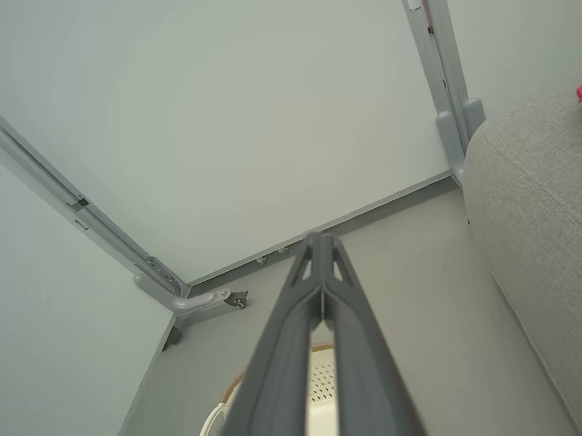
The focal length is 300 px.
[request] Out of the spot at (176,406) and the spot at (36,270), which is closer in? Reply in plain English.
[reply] Out of the spot at (176,406) and the spot at (36,270), closest to the camera is the spot at (36,270).
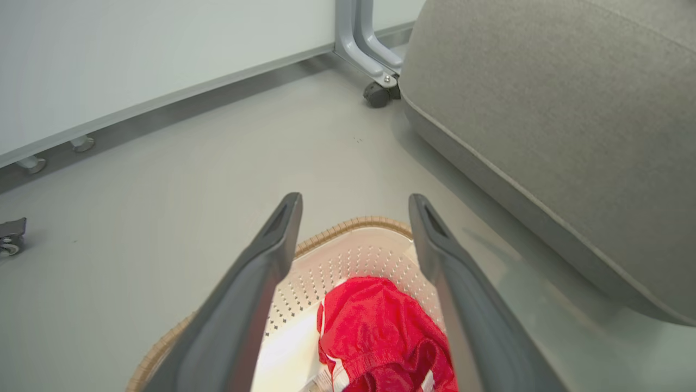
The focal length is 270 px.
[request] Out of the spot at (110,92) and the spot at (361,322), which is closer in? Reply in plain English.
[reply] Out of the spot at (110,92) and the spot at (361,322), closest to the camera is the spot at (361,322).
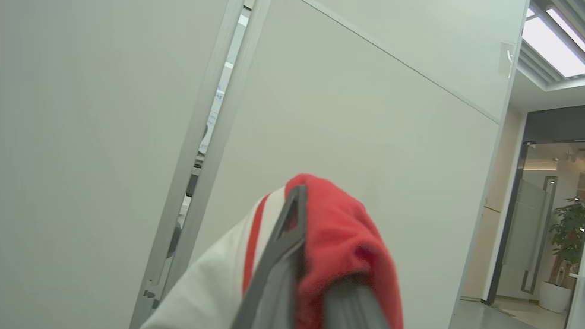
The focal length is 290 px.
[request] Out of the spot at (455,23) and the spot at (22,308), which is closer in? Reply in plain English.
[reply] Out of the spot at (455,23) and the spot at (22,308), closest to the camera is the spot at (22,308).
